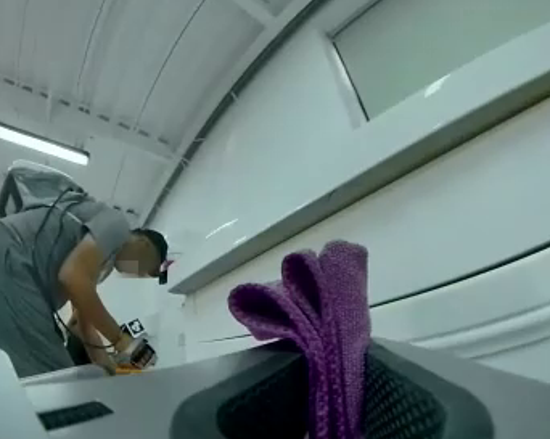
Let me know the depth of the point at (x=227, y=185). Report lengths in cm. Digits only.
178.3
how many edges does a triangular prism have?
A triangular prism has nine edges.
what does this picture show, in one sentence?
A low, tilted view of a purple cloth held up close to the camera, with a person bending over at the left in a white room.
Does the folds at (x=322, y=399) appear closer to the camera than the point at (x=306, y=76) in this picture?
yes
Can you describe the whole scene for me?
A folded purple cloth stands upright in a dark textured holder or gripper in the foreground. Behind it on the left, a person in grey clothes and a dark cap, wearing a backpack, leans over and works with a handheld device. The room has white walls, a pale ribbed ceiling and a lit tube light.
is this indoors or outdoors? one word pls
Indoors
